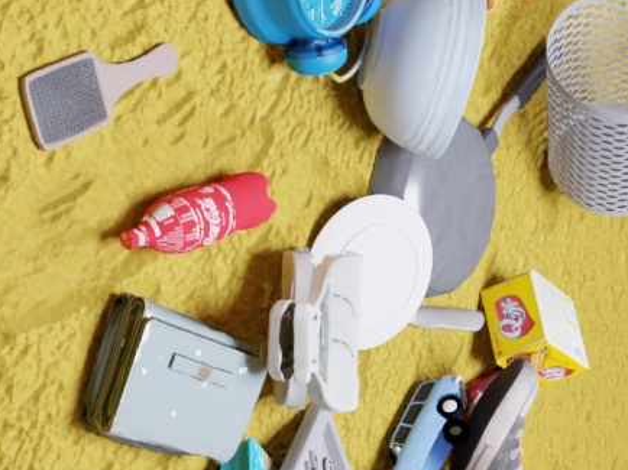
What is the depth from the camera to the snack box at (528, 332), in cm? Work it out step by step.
Edge pixels: (529, 270), (556, 380)
Physical size across the line of sight ≈ 11.4 cm
Size in pixels = sqrt((556 - 529)^2 + (380 - 270)^2) = 113 px
Focal length ≈ 1330 px
Distance = focal length * physical size / size in pixels = 1330 * 11.4 / 113 = 134.2 cm
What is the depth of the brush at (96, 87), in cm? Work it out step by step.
Edge pixels: (26, 116), (178, 56)
Physical size across the line of sight ≈ 10.6 cm
Size in pixels = sqrt((178 - 26)^2 + (116 - 56)^2) = 163 px
Distance = focal length * physical size / size in pixels = 1330 * 10.6 / 163 = 86.5 cm
